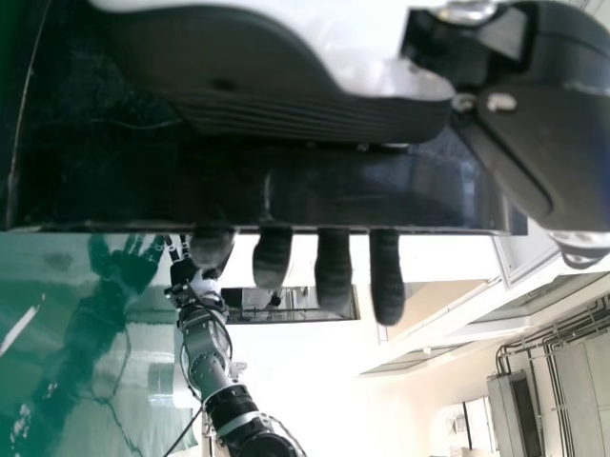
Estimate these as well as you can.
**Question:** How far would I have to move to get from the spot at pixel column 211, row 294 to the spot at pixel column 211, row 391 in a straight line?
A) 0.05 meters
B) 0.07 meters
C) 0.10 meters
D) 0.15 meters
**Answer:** D

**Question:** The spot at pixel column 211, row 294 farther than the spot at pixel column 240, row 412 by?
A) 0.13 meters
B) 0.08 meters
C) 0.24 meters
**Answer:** A

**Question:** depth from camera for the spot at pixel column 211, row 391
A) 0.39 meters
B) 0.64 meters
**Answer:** A

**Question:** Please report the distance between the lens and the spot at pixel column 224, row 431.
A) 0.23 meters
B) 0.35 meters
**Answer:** B

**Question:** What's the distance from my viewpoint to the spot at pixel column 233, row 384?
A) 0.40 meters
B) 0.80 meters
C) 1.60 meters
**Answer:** A

